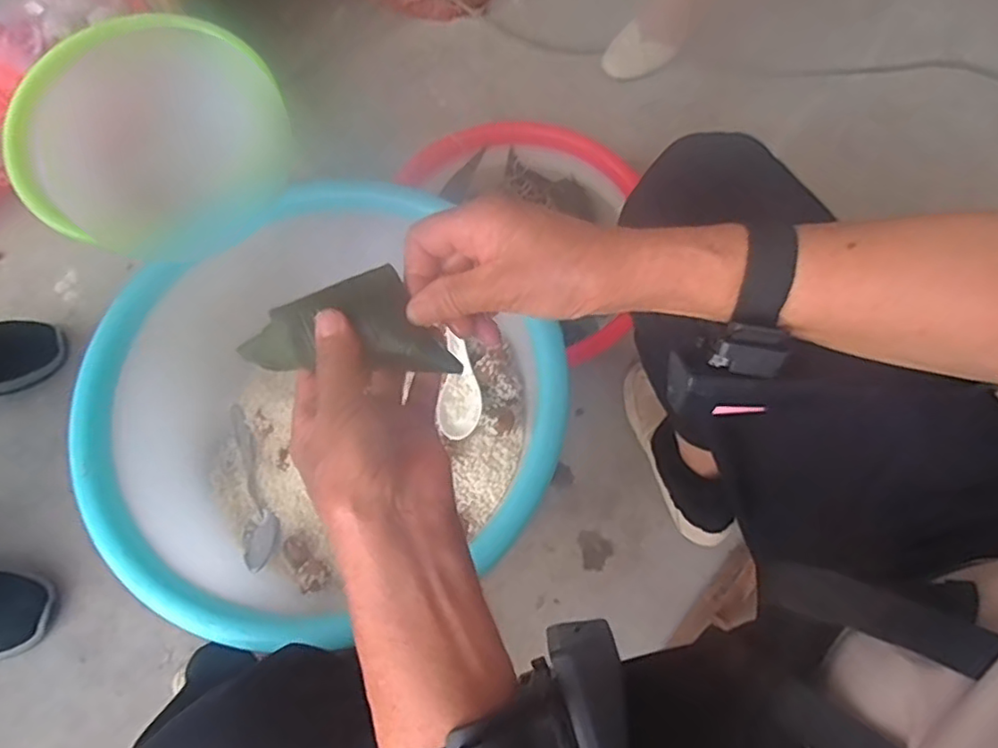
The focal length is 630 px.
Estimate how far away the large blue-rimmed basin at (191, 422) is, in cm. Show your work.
Endpoints: (68, 409), (570, 409)
Physical size ≈ 41.7 cm
Apparent size = 570 - 68 = 502 px
Depth = focal length · physical size / apparent size = 630 · 41.7 / 502 = 52.3 cm
